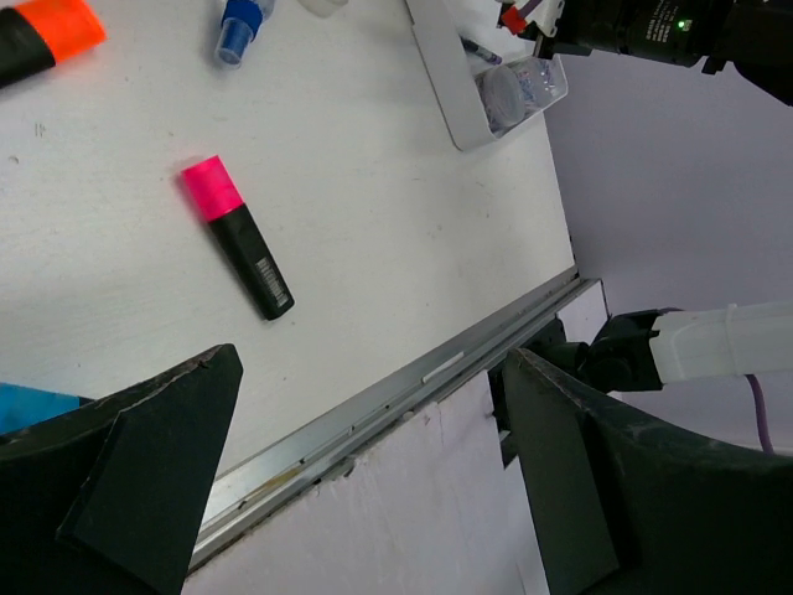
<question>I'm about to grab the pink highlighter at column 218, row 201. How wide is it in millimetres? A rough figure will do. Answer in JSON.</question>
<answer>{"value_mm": 25}</answer>
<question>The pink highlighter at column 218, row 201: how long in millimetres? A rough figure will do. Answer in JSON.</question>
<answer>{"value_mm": 102}</answer>
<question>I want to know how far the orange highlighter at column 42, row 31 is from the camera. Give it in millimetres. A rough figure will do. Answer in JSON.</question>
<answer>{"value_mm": 223}</answer>
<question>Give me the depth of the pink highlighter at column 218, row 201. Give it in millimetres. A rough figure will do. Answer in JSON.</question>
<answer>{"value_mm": 283}</answer>
